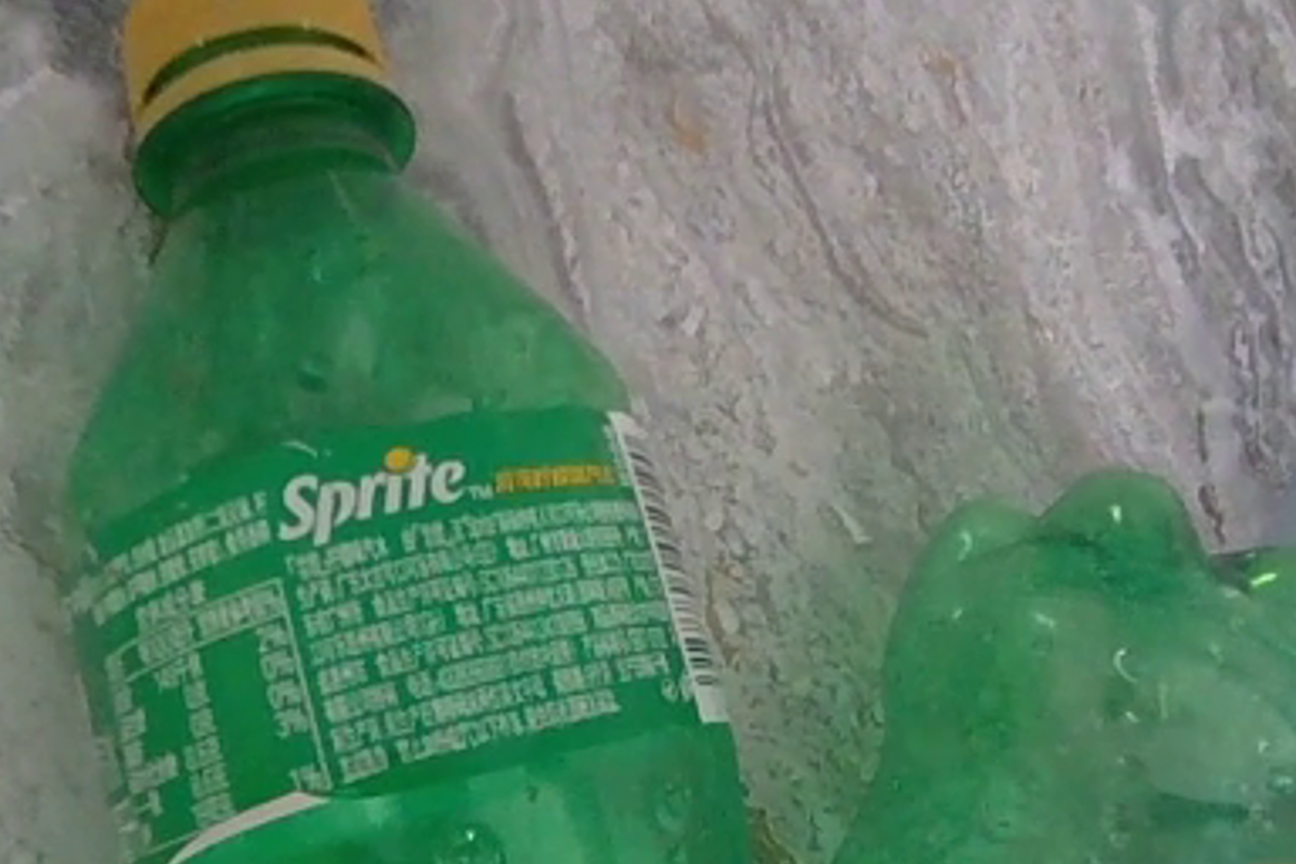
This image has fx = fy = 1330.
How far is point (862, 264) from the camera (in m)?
0.22
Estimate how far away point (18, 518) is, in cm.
15.1
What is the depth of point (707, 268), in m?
0.20
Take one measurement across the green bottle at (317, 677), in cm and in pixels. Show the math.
True size ≈ 5.6 cm
Edge pixels: (101, 745), (681, 565)
Size in the image = √((681 - 101)² + (745 - 565)²) = 607 px
